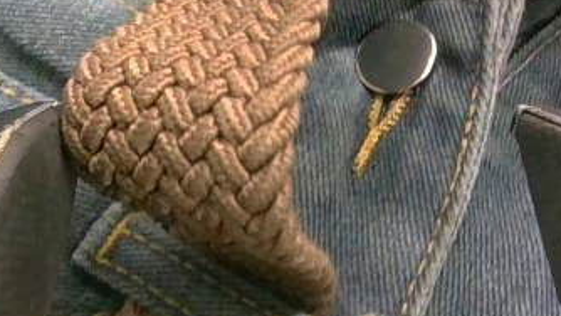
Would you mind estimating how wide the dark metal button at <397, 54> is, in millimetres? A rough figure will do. about 16 mm
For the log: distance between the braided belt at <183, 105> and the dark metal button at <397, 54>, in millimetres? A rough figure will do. about 65 mm
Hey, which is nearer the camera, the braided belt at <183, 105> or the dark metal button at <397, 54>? the braided belt
